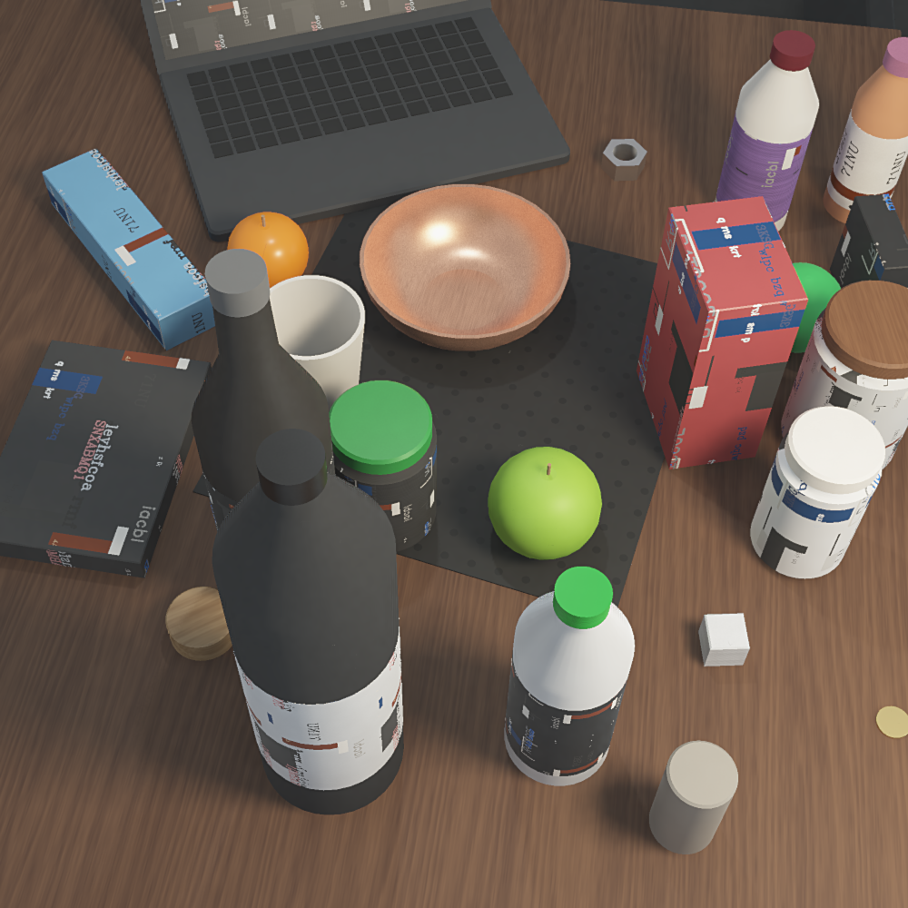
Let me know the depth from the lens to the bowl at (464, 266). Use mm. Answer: 1067mm.
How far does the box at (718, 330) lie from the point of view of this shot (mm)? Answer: 842mm.
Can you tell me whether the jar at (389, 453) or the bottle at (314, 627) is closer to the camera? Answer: The bottle.
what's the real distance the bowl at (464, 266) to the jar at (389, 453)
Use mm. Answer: 279mm.
